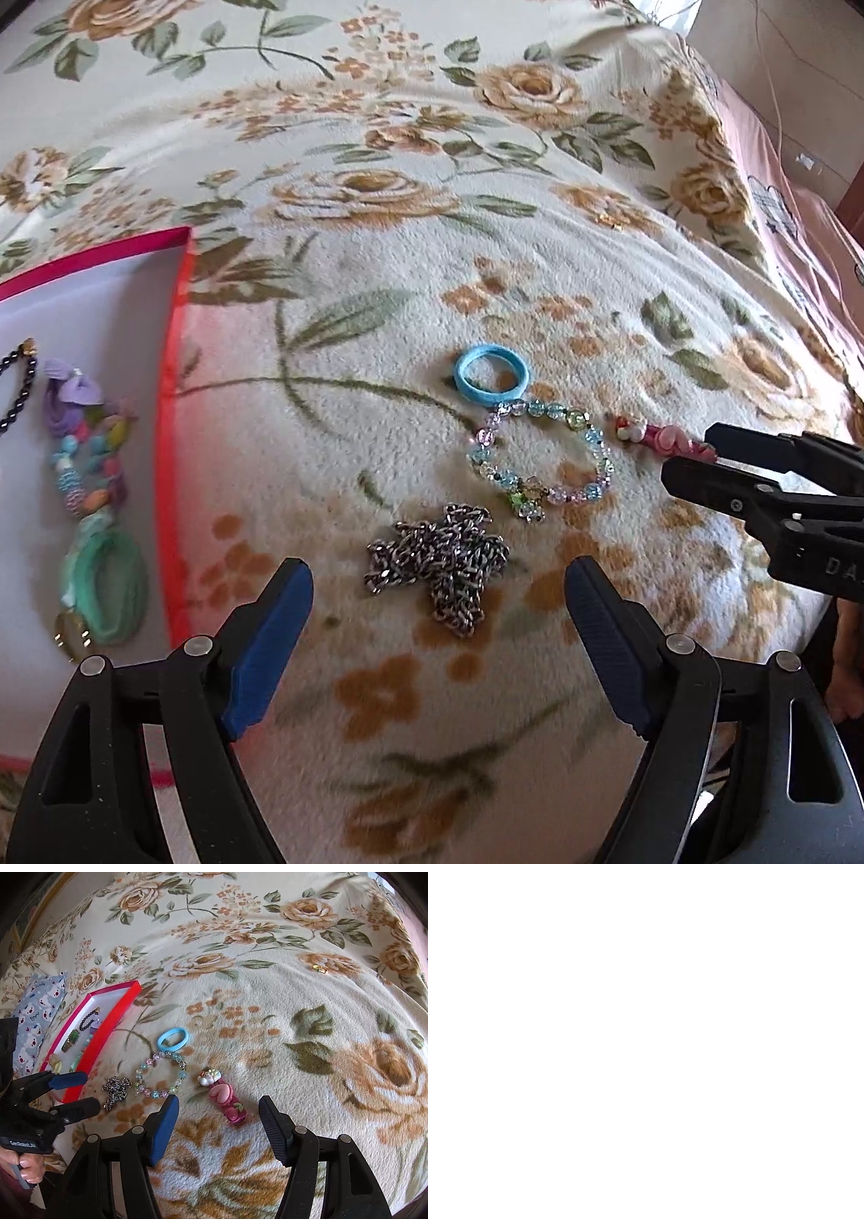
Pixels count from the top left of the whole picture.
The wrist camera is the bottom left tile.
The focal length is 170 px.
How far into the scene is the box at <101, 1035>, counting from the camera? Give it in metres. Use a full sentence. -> The box at <101, 1035> lies at roughly 0.234 metres from the camera.
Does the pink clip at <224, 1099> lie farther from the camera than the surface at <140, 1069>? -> no
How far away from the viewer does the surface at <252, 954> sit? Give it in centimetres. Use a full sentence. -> In camera coordinates, the surface at <252, 954> has a depth of 29.1 centimetres.
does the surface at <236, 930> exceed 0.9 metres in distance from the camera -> no
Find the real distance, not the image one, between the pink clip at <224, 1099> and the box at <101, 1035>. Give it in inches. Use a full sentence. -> In the real scene, the pink clip at <224, 1099> and the box at <101, 1035> are separated by 9.6 inches, point to point.
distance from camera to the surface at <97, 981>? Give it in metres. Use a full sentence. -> The distance from the camera to the surface at <97, 981> is 0.476 metres.
